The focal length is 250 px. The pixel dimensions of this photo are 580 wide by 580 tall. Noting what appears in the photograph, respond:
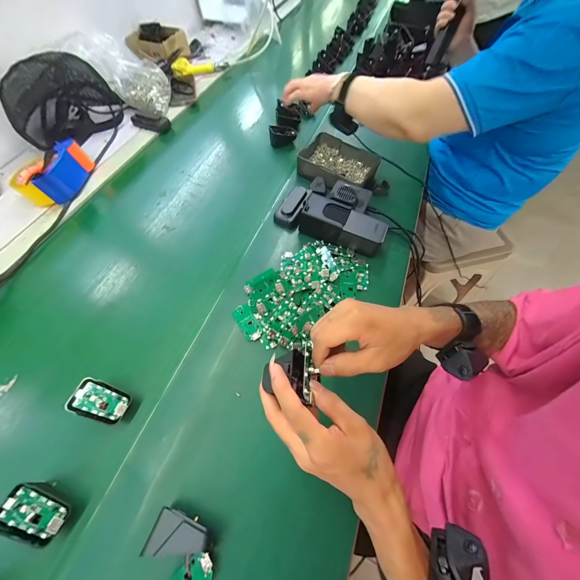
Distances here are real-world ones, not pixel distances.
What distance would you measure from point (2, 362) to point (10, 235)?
267 mm

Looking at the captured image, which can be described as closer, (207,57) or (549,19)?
(549,19)

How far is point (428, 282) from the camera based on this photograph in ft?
2.73

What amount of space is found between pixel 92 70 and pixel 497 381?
3.617ft

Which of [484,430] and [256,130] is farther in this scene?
[256,130]

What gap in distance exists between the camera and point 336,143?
59.6 cm

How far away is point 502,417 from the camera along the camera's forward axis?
1.163 ft

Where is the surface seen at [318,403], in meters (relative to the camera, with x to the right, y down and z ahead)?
(0.027, 0.109, 0.241)

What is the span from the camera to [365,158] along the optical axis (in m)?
0.59

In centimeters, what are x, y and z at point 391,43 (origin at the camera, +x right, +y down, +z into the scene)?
(33.9, -81.9, 83.4)

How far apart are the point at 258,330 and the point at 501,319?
0.34 meters

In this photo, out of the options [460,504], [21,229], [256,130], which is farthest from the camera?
[256,130]

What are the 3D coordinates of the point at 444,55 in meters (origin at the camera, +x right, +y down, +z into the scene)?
(0.443, -0.673, 0.722)

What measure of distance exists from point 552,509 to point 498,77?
0.58 m

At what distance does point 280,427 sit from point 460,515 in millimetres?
299

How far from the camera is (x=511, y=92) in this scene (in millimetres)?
418

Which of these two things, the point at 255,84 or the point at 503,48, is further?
the point at 255,84

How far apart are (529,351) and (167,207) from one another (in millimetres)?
674

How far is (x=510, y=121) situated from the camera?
46.3cm

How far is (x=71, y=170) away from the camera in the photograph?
0.55 meters

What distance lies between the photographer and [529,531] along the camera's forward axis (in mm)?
230

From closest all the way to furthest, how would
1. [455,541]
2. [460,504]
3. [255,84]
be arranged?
1. [455,541]
2. [460,504]
3. [255,84]

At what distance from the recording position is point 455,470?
13.87 inches
